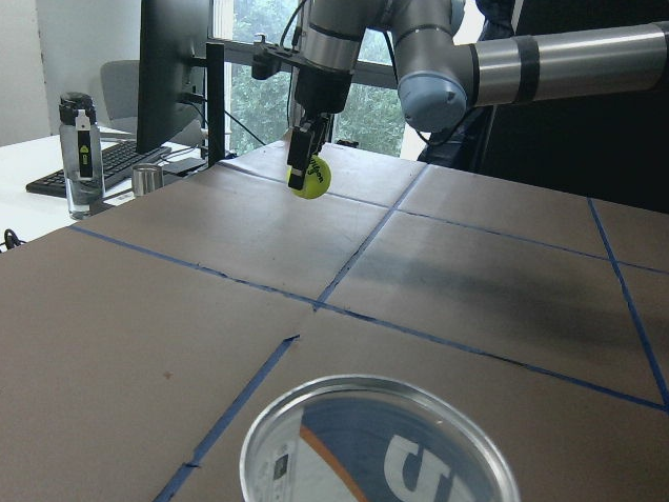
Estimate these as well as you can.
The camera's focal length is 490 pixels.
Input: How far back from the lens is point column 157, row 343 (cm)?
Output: 50.2 cm
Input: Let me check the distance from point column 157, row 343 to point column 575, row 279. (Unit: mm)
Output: 621 mm
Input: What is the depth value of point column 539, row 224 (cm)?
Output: 97.3 cm
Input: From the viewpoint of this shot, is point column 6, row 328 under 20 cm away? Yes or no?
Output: No
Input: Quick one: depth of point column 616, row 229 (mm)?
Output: 1004 mm
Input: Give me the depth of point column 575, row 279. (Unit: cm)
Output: 76.6 cm
